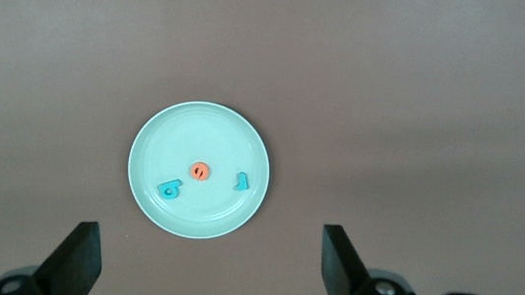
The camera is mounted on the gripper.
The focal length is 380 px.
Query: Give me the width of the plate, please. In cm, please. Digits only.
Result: 19.9
